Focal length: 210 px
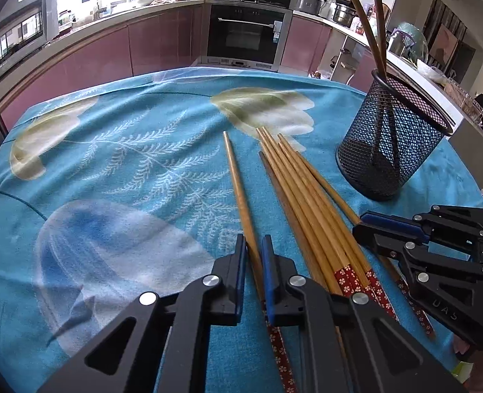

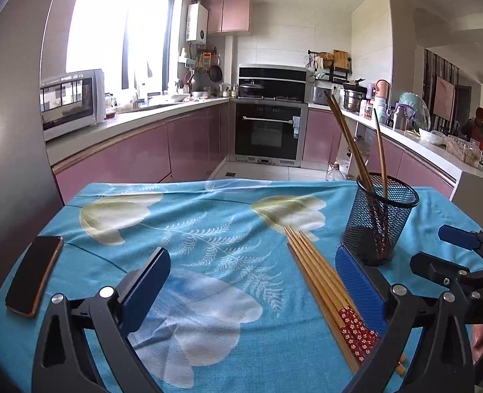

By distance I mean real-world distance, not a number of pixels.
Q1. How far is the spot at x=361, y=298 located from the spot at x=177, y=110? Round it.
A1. About 128 cm apart.

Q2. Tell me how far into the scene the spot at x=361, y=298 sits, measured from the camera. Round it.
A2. Close to 8 cm.

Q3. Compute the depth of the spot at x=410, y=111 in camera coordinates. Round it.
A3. 100 cm from the camera.

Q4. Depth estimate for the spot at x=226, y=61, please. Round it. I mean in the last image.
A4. About 241 cm.

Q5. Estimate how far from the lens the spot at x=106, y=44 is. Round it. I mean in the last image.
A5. Roughly 101 cm from the viewpoint.

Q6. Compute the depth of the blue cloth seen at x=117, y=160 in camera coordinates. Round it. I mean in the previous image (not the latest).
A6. The depth is 16 cm.

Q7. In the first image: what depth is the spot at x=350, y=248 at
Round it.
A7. 13 cm from the camera.

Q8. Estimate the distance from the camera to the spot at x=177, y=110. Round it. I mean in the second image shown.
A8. The camera is 113 cm from the spot at x=177, y=110.

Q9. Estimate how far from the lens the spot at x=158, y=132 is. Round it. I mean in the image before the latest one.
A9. About 18 cm.

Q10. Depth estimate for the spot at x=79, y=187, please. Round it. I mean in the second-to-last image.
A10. Approximately 14 cm.

